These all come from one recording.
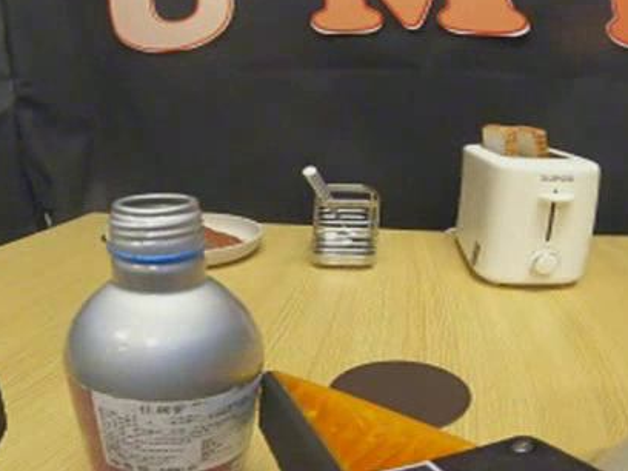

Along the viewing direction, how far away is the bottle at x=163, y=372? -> 14.8 centimeters
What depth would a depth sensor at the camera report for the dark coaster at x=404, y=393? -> 34.3 centimeters
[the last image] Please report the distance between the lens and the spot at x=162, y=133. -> 106.0 centimeters
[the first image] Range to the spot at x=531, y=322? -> 45.2 centimeters
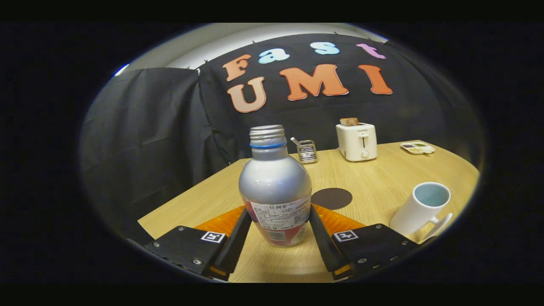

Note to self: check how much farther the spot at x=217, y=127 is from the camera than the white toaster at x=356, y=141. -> 69.7 centimeters
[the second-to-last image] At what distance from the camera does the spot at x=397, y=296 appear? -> 53.3 centimeters
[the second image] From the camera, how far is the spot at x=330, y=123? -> 78.5 centimeters
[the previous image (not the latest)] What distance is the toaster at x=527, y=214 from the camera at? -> 51.5 centimeters
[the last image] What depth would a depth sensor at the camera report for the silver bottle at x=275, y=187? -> 10.3 centimeters
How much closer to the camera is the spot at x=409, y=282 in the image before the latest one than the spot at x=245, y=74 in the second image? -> 32.1 centimeters
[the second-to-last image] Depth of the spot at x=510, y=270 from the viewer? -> 53.0 centimeters
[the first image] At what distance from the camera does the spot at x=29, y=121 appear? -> 108.1 centimeters
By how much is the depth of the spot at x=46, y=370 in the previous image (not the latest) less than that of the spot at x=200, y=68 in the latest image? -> 60.2 centimeters
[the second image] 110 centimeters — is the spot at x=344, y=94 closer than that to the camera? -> yep
